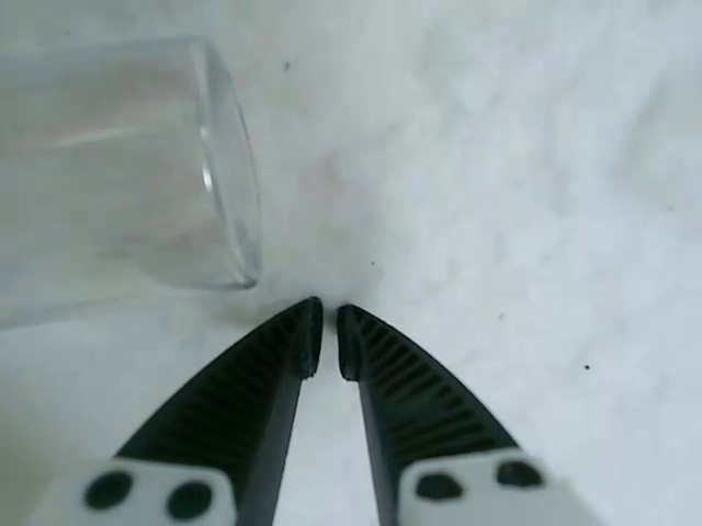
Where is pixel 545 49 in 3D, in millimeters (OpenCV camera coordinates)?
(48, -56, 130)

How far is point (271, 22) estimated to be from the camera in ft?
0.393

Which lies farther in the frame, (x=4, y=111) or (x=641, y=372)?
(x=641, y=372)

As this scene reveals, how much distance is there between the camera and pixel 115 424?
149mm

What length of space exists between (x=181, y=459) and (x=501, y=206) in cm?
10.4

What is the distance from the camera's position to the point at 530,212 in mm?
143

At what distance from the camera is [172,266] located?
13.0 centimetres

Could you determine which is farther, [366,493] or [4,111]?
[366,493]

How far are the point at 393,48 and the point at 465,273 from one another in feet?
0.214

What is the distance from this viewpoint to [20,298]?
0.433 ft

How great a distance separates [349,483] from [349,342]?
66mm

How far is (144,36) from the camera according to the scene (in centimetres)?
11.8

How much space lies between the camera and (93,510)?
71 millimetres

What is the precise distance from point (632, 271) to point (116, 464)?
14.6cm

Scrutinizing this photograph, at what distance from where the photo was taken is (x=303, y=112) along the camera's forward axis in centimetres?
12.7

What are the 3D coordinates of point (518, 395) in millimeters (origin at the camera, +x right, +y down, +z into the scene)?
(51, 43, 162)

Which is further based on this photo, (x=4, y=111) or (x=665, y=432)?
(x=665, y=432)
